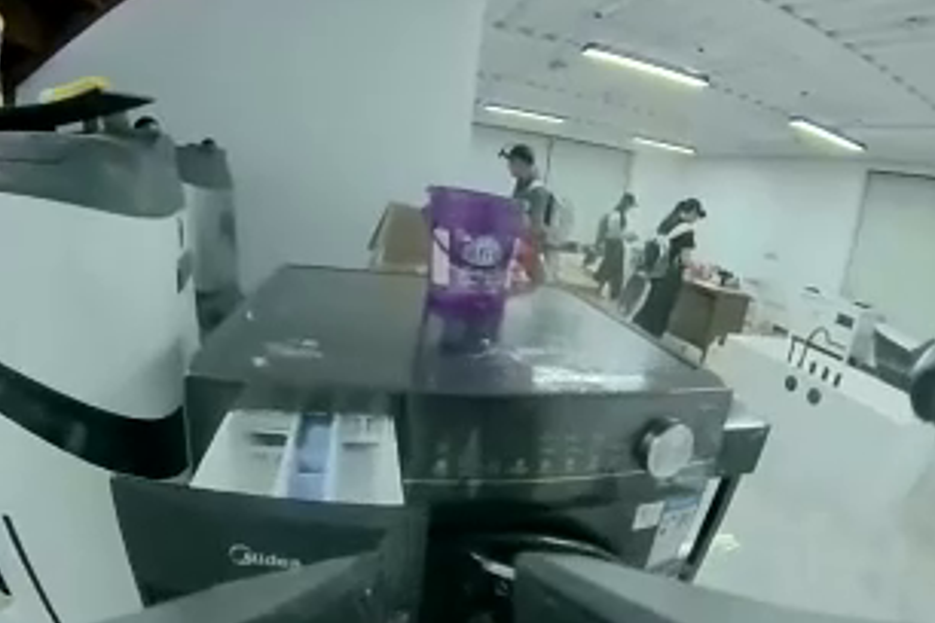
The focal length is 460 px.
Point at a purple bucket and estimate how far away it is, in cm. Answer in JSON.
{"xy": [475, 230], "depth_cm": 70.0}
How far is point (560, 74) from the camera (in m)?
4.779
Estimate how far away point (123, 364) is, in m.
0.550
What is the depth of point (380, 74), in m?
1.661
